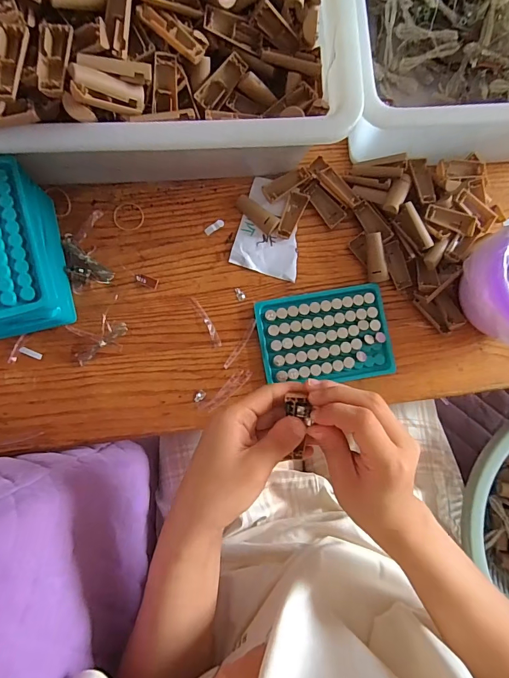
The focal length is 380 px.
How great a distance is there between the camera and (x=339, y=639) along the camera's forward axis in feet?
0.910

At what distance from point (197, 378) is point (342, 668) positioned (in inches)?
9.91

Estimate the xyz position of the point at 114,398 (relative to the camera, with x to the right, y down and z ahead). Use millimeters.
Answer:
(-140, 60, 375)

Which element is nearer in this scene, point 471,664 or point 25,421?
point 471,664

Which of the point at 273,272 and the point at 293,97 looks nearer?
the point at 293,97

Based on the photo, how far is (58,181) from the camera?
367mm

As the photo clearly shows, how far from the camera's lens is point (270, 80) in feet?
1.050

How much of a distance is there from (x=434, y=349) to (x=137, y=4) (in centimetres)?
38.7

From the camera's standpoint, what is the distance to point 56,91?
251 millimetres

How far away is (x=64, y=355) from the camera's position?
377mm

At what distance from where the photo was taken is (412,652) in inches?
10.56

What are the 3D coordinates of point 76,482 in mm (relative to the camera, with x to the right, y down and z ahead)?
(-141, 114, 298)

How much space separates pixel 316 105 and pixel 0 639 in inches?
16.16

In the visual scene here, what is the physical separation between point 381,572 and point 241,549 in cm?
12.8

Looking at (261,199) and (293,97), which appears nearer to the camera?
(293,97)

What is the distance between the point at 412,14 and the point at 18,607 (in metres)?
0.601

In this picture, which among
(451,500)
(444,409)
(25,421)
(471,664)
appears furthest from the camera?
(444,409)

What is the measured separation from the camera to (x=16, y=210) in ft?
1.019

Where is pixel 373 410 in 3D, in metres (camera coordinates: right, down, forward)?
(0.077, 0.046, 0.244)

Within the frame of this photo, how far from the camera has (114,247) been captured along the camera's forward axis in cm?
38.8

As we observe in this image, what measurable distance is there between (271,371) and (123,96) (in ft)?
0.849

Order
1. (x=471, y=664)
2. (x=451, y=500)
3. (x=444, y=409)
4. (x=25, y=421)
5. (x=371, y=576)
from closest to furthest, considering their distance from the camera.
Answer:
(x=471, y=664) → (x=371, y=576) → (x=25, y=421) → (x=451, y=500) → (x=444, y=409)

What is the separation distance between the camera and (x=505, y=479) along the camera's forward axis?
454mm
